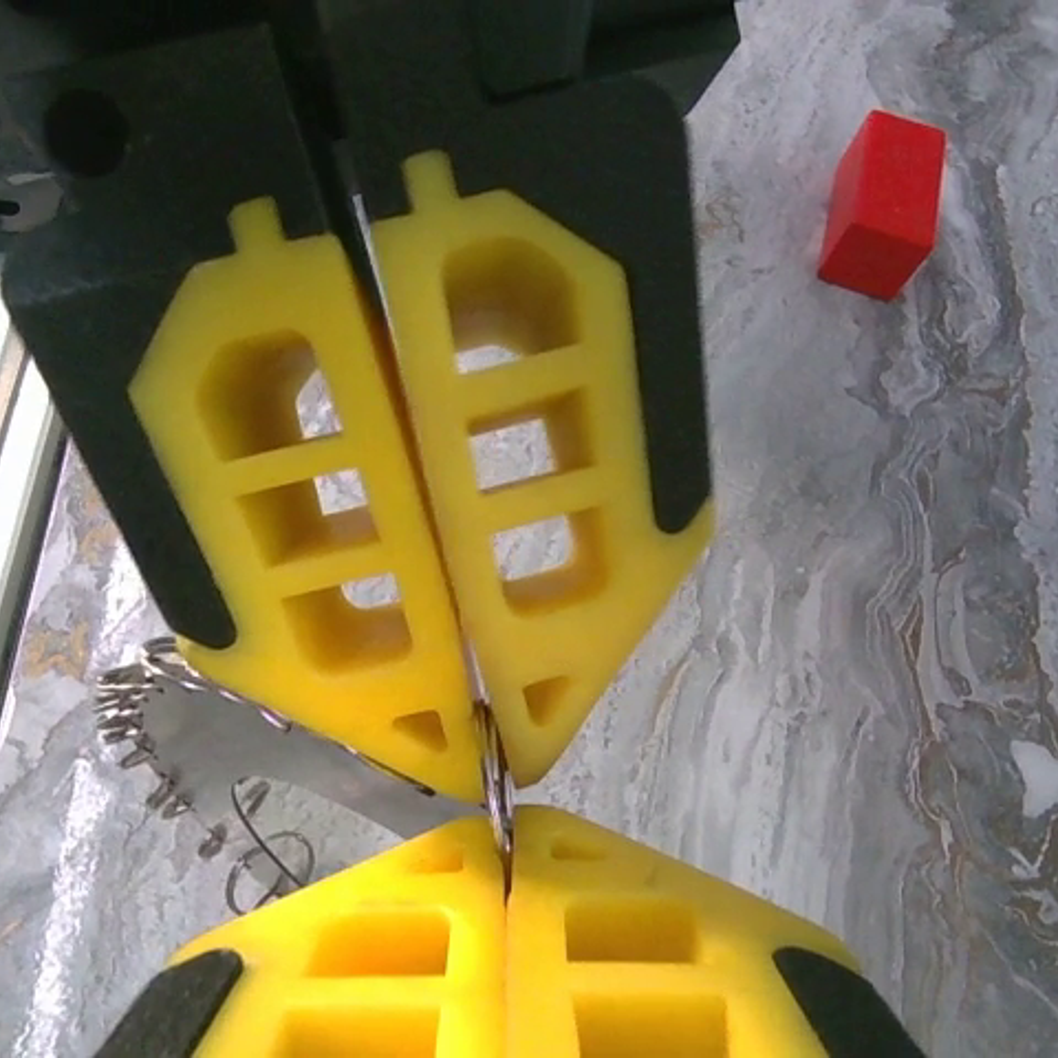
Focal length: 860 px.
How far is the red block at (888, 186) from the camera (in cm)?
31.0
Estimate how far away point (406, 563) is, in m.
0.080
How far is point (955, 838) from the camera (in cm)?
23.9
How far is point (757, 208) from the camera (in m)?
0.327
